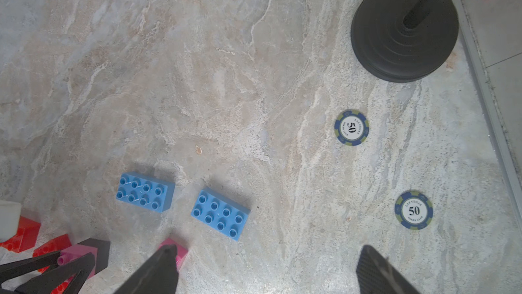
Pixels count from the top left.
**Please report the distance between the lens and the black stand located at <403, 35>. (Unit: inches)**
9.9 inches

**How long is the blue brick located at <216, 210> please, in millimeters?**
63 millimeters

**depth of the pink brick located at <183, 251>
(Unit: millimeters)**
280 millimeters

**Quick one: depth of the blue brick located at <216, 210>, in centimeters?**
26.3 centimeters

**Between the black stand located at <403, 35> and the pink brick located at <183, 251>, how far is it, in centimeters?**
35.6 centimeters

